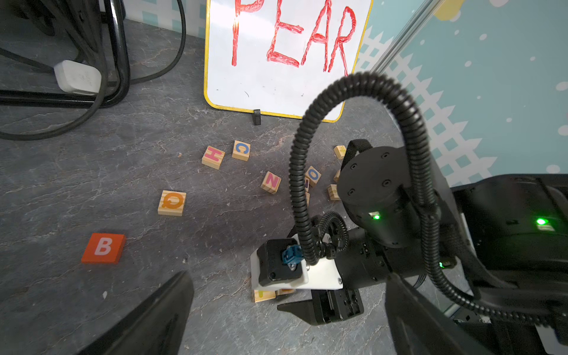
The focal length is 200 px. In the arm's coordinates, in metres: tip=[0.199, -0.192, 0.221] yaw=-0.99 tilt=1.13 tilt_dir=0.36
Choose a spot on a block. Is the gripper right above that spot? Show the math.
Block: pixel (103, 252)
Where the gripper would land: (216, 308)
Error right in the picture ≈ -0.134 m
Error up in the picture ≈ 0.046 m
Picture right, in the arm's axes = (cos(yaw), sin(yaw)) = (cos(-0.99), sin(-0.99)) = (0.549, -0.836)
Picture up, in the arm's axes = (-sin(yaw), cos(yaw)) = (0.836, 0.549)
Move = error right · picture right + error up · picture up = -0.134 · (0.549, -0.836) + 0.046 · (0.836, 0.549) = (-0.035, 0.137) m
Target = tip + move = (0.199, -0.192) + (-0.035, 0.137) = (0.164, -0.055) m
Length of the move = √((-0.035)² + 0.137²) = 0.141 m
Lined up (within 0.02 m)? 0.141 ≥ 0.02, so no
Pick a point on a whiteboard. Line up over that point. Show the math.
Whiteboard: pixel (259, 75)
Where the gripper would land: (216, 308)
Error right in the picture ≈ -0.001 m
Error up in the picture ≈ 0.361 m
Picture right, in the arm's axes = (cos(yaw), sin(yaw)) = (cos(-0.99), sin(-0.99)) = (0.549, -0.836)
Picture up, in the arm's axes = (-sin(yaw), cos(yaw)) = (0.836, 0.549)
Move = error right · picture right + error up · picture up = -0.001 · (0.549, -0.836) + 0.361 · (0.836, 0.549) = (0.301, 0.199) m
Target = tip + move = (0.199, -0.192) + (0.301, 0.199) = (0.500, 0.007) m
Length of the move = √(0.301² + 0.199²) = 0.361 m
Lined up before the move (within 0.02 m)? 0.361 ≥ 0.02, so no
